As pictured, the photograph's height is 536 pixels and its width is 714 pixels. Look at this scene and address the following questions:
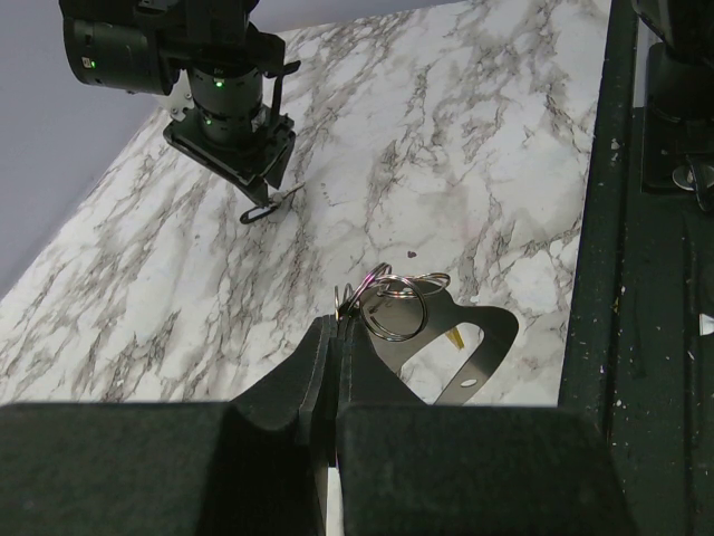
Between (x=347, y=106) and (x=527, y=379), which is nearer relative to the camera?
(x=527, y=379)

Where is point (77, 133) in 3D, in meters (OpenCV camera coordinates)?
(-0.444, -0.219, 0.678)

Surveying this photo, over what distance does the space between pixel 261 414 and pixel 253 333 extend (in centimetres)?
36.2

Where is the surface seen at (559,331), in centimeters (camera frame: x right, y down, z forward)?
(14.8, 4.3, 32.4)

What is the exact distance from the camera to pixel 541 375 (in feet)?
1.020

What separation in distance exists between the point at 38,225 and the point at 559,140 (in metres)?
0.712

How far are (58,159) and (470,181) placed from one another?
0.617 m

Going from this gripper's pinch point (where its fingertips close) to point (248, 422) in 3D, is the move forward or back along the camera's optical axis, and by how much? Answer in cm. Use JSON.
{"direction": "back", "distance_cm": 10.7}

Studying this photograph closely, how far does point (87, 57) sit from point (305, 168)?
0.885 feet

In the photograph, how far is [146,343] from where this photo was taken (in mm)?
459

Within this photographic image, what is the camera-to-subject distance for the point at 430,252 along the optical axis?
402mm

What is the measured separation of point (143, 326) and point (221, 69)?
0.294m

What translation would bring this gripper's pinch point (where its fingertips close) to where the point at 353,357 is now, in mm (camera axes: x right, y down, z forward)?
(5, 2, -43)

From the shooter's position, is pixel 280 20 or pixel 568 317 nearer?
pixel 568 317

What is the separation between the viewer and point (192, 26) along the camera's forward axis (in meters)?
0.272

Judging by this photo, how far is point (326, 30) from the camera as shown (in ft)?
2.385

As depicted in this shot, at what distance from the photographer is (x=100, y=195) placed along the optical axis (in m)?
0.669

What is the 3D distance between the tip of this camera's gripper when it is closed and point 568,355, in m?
0.232

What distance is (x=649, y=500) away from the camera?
25.3 cm

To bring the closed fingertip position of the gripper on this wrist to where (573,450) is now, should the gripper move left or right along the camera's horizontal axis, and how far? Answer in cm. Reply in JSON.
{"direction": "right", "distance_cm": 2.3}

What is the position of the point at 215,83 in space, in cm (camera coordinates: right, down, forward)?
(-10.6, -13.9, 31.7)

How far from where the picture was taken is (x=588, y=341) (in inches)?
12.42

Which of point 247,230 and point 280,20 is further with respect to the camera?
point 280,20

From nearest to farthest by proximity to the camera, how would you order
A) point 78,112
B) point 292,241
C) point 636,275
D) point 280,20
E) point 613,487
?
point 613,487, point 636,275, point 292,241, point 78,112, point 280,20

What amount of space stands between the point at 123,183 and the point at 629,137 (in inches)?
26.37

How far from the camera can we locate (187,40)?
29.1cm

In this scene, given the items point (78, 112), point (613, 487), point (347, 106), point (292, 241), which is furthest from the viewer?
point (78, 112)
